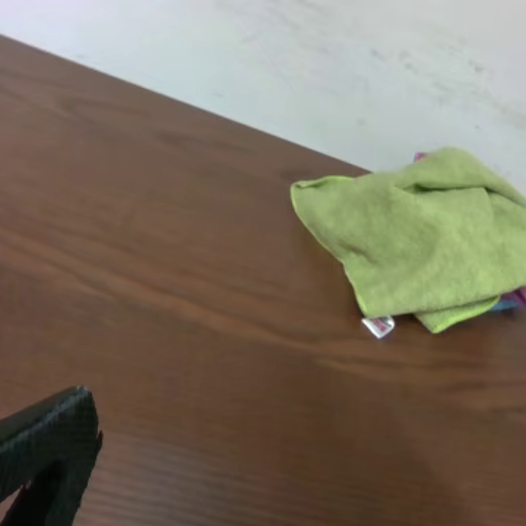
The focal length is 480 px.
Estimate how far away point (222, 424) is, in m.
0.273
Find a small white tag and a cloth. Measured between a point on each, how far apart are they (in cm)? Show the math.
Small white tag: pixel (374, 325), depth ≈ 39.1 cm
Cloth: pixel (422, 241), depth ≈ 38.7 cm
Offset in the image plane ≈ 7.9 cm
Depth offset = 39.1 - 38.7 = 0.4 cm
Total distance = √(offset in the image plane² + depth offset²) = √(7.9² + 0.4²) = 7.9 cm
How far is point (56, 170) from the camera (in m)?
0.396
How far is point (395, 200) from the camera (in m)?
0.393
